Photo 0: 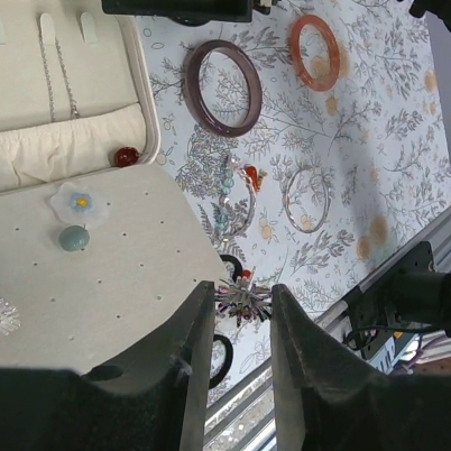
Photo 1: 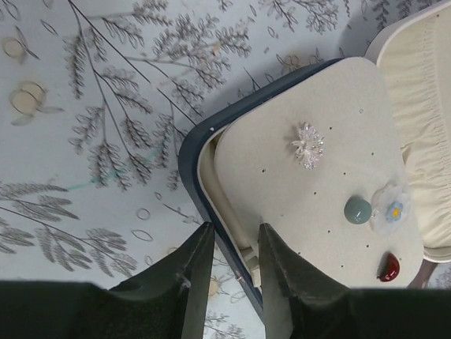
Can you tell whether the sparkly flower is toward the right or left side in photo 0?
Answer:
left
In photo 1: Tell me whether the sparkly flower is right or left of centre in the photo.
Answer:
right
